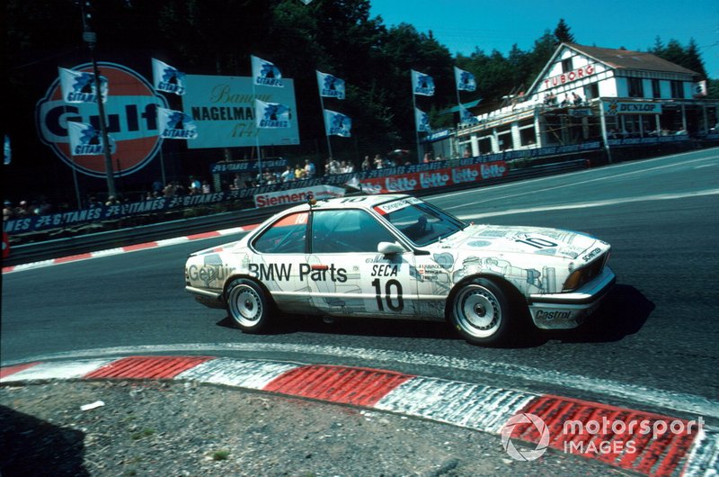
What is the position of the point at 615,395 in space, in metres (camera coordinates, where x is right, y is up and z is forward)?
(1.62, -0.99, 3.50)

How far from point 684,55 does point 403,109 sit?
161 feet

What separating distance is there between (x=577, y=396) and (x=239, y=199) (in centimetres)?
1654

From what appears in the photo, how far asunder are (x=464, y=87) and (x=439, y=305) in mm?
25935

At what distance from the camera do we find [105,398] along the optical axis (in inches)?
173

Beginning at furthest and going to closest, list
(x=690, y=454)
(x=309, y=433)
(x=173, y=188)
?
(x=173, y=188)
(x=309, y=433)
(x=690, y=454)

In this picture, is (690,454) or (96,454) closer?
(690,454)

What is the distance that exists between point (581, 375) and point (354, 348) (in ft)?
6.49

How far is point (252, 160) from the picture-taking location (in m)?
28.4

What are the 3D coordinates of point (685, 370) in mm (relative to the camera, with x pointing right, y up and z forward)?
(2188, -884, 3713)

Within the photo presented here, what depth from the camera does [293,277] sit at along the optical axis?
5512 millimetres

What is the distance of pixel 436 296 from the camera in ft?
15.6

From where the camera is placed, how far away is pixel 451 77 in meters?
70.8

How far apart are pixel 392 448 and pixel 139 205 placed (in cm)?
1561

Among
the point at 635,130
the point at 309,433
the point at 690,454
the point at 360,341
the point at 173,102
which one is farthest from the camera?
the point at 635,130

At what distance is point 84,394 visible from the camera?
4.51 meters

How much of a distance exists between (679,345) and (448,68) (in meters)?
70.8

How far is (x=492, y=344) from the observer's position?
14.9ft

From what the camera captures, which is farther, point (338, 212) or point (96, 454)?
point (338, 212)

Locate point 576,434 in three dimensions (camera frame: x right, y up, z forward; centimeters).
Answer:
(119, -108, 304)

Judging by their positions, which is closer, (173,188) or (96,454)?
(96,454)

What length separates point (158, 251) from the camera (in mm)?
13148

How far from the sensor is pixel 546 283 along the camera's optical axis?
4.29 meters
